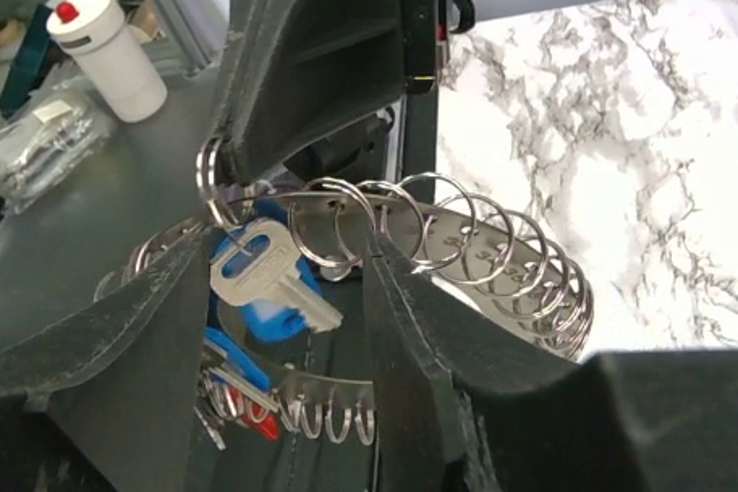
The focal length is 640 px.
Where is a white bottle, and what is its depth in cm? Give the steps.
Position in the image: (88, 28)
Edge pixels: (83, 71), (137, 41)
Apparent size = sqrt((137 - 83)^2 + (71 - 41)^2) = 62 px
Physical size: about 7.5 cm
Depth = focal length * physical size / apparent size = 640 * 7.5 / 62 = 77.4 cm
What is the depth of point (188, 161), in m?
0.76
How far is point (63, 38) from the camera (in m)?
0.74
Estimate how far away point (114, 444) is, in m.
0.07
